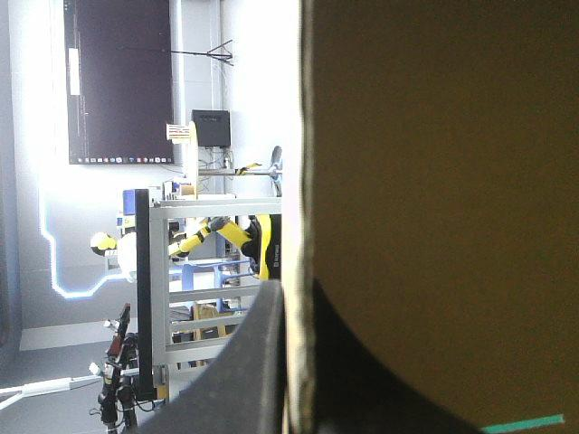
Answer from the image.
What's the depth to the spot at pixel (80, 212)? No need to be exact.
6.3 m
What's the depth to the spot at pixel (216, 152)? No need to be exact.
6.9 m
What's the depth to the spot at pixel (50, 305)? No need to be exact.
6.3 m
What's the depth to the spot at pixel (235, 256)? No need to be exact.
5.8 m
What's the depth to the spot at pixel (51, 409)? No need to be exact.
4.4 m
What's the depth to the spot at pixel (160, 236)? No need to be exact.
1.8 m
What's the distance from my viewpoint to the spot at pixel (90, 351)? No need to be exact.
6.0 m
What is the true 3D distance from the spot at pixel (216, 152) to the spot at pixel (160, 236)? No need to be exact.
5.1 m
